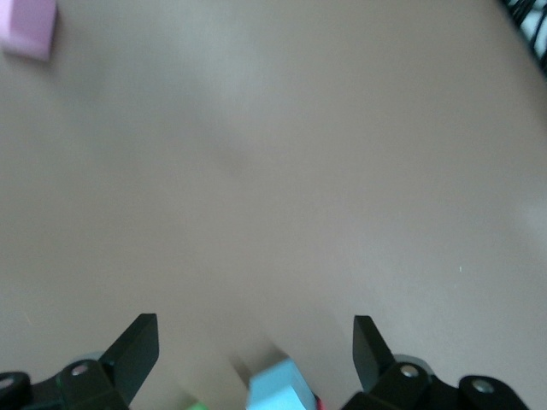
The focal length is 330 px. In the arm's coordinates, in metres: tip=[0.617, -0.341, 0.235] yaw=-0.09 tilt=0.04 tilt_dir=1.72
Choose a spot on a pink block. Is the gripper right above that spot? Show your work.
Pink block: pixel (27, 20)
Spot straight below the gripper: (269, 248)
Gap right in the image ≈ -0.257 m
Gap up in the image ≈ 0.260 m
Image right, in the arm's axes = (cos(yaw), sin(yaw)) = (cos(-0.09), sin(-0.09)) = (0.996, -0.090)
Image up, in the arm's axes = (-sin(yaw), cos(yaw)) = (0.090, 0.996)
Move = gap right × image right + gap up × image up = -0.257 × (0.996, -0.090) + 0.260 × (0.090, 0.996) = (-0.233, 0.282) m
Goal = tip + move = (0.617, -0.341) + (-0.233, 0.282) = (0.384, -0.059) m
Length of the move = √((-0.233)² + 0.282²) = 0.366 m
Lined up (within 0.02 m)? 0.366 ≥ 0.02, so no
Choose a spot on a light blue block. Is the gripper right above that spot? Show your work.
Light blue block: pixel (279, 388)
Spot straight below the gripper: (269, 248)
Gap right in the image ≈ 0.010 m
Gap up in the image ≈ -0.147 m
Image right, in the arm's axes = (cos(yaw), sin(yaw)) = (cos(-0.09), sin(-0.09)) = (0.996, -0.090)
Image up, in the arm's axes = (-sin(yaw), cos(yaw)) = (0.090, 0.996)
Move = gap right × image right + gap up × image up = 0.010 × (0.996, -0.090) + (-0.147) × (0.090, 0.996) = (-0.003, -0.147) m
Goal = tip + move = (0.617, -0.341) + (-0.003, -0.147) = (0.614, -0.488) m
Length of the move = √((-0.003)² + (-0.147)²) = 0.147 m
Lined up (within 0.02 m)? 0.147 ≥ 0.02, so no
